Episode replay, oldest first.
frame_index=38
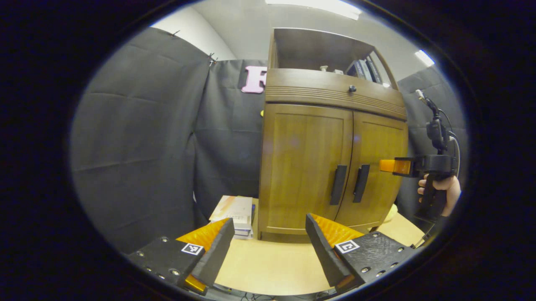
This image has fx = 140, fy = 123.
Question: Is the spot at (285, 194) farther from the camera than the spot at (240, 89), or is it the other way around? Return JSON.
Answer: {"estimate": "spot at (240, 89)"}

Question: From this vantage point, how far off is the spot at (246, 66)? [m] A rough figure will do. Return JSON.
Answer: {"estimate_m": 1.17}

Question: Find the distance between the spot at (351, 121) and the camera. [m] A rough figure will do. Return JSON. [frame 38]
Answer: {"estimate_m": 0.34}

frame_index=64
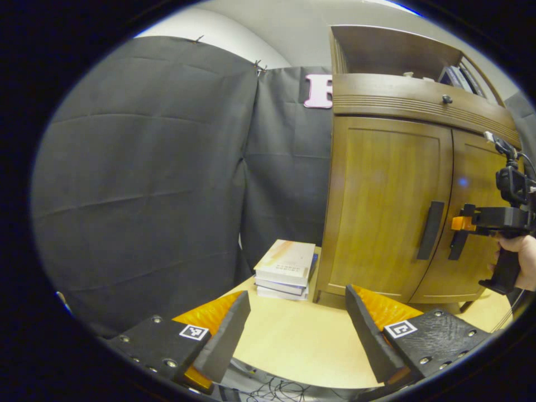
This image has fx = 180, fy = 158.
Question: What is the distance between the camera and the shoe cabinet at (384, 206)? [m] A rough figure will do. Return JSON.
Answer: {"estimate_m": 0.32}

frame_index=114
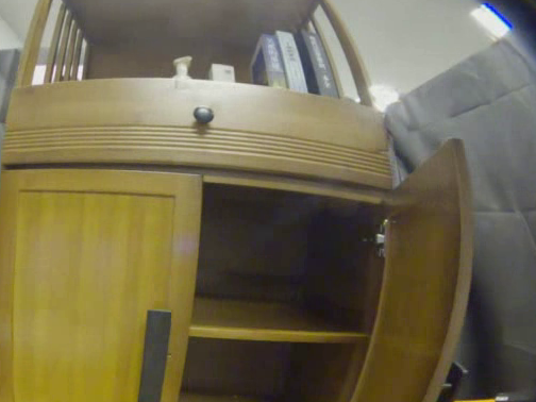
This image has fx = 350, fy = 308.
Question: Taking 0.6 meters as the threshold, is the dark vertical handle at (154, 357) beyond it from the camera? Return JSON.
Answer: {"estimate": false}

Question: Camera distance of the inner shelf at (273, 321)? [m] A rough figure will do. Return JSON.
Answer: {"estimate_m": 0.59}

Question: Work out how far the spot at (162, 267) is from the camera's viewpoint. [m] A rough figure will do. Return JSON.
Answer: {"estimate_m": 0.45}

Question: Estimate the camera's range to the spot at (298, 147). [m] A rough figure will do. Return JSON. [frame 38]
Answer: {"estimate_m": 0.37}

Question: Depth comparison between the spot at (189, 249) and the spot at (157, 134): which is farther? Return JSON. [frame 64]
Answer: {"estimate": "spot at (189, 249)"}

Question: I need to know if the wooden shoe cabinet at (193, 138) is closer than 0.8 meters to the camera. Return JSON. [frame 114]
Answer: {"estimate": true}

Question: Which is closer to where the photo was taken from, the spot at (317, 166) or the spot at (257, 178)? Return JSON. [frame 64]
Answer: {"estimate": "spot at (317, 166)"}

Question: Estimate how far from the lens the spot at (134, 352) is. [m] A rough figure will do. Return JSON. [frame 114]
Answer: {"estimate_m": 0.42}

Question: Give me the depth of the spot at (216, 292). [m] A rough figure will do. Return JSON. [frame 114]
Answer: {"estimate_m": 0.82}

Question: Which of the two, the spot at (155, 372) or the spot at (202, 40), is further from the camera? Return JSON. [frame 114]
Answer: {"estimate": "spot at (202, 40)"}

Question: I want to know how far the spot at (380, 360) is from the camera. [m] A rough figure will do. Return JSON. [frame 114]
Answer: {"estimate_m": 0.46}

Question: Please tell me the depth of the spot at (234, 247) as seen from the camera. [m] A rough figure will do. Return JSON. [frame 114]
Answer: {"estimate_m": 0.85}

